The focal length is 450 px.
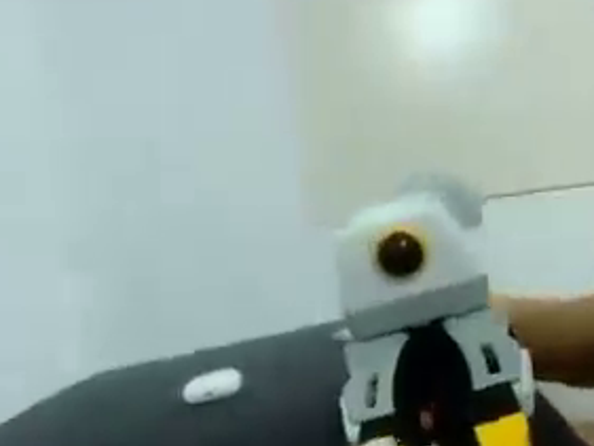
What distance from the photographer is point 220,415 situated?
347 mm

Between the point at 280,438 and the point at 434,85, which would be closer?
the point at 280,438

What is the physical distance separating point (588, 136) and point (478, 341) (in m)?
0.654

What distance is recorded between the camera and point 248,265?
0.727 meters

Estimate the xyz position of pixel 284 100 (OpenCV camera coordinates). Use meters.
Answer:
(-0.028, -0.201, 0.721)

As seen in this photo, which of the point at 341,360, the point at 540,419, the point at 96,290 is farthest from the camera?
the point at 96,290

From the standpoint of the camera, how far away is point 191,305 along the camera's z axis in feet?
2.436

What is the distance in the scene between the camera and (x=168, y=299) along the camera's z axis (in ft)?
2.456

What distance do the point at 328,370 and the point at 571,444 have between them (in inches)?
10.42

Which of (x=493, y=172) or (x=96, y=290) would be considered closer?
(x=493, y=172)

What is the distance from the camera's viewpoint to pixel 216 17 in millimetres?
740

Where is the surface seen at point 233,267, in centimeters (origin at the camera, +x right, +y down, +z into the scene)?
(-10.5, 6.9, 73.1)

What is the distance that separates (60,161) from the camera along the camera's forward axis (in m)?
0.778

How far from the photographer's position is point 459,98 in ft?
2.236

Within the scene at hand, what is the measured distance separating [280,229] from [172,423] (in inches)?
15.99

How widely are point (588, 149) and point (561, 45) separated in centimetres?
19.8

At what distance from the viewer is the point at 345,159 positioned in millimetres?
706

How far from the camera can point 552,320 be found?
0.285 metres

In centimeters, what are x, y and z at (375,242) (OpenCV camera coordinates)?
(3.7, 0.9, 20.9)

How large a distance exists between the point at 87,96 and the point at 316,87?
436 millimetres

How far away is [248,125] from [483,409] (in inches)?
25.36

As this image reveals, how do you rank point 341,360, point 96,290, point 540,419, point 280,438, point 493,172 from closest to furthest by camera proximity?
point 540,419, point 280,438, point 341,360, point 493,172, point 96,290

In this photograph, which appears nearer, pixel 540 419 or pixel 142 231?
pixel 540 419
